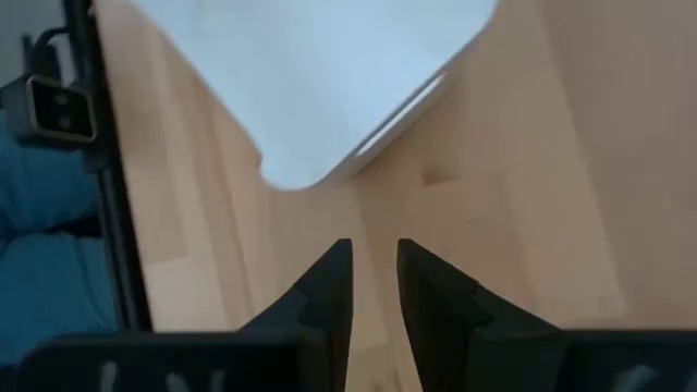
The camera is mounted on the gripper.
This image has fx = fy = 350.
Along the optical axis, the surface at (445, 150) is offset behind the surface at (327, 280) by 0.155 metres.
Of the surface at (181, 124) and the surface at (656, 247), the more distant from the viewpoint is the surface at (181, 124).
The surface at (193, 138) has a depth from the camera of 0.279 metres.
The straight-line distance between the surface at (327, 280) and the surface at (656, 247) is 0.219 metres.
